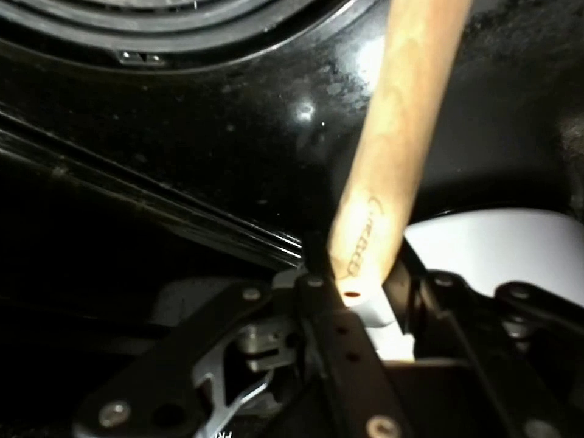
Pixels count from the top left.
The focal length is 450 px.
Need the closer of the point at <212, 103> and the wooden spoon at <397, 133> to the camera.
the wooden spoon at <397, 133>
